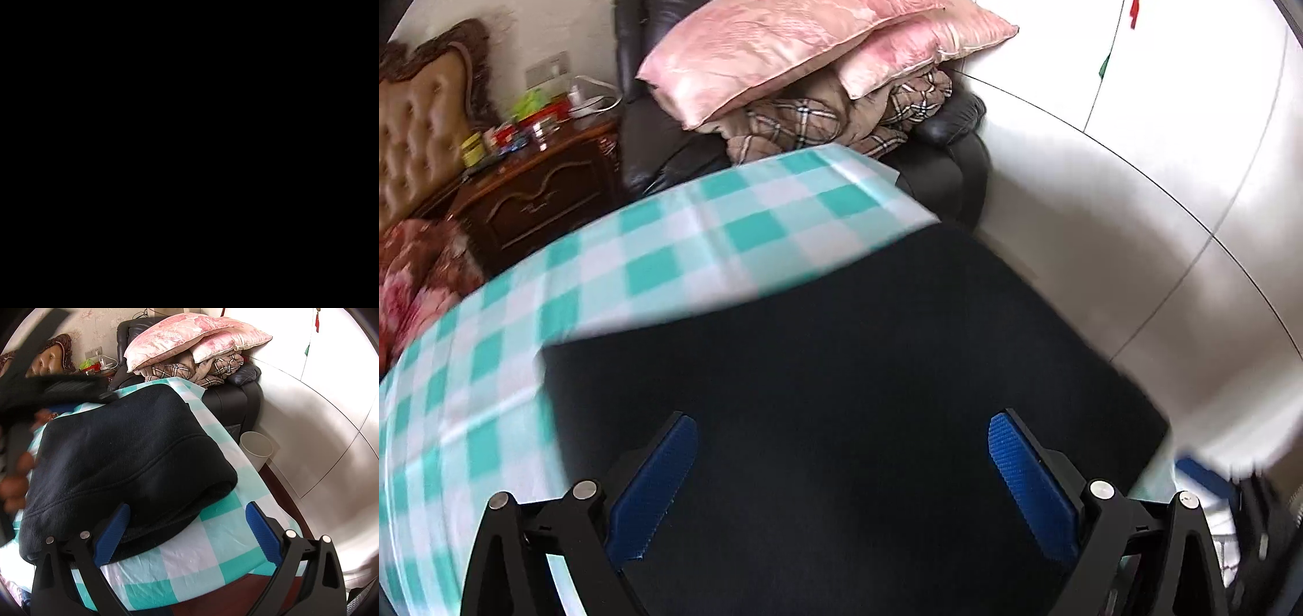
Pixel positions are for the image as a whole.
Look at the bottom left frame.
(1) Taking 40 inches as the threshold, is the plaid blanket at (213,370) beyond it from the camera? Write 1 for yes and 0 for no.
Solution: 0
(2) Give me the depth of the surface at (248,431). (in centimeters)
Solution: ~102.0 centimeters
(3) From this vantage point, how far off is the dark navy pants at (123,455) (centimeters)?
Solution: ~17.2 centimeters
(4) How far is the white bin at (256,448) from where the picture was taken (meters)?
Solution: ~1.034 meters
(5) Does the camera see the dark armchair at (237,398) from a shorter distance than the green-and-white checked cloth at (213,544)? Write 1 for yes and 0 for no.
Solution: 0
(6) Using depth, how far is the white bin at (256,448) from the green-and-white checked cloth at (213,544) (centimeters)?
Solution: ~101.8 centimeters
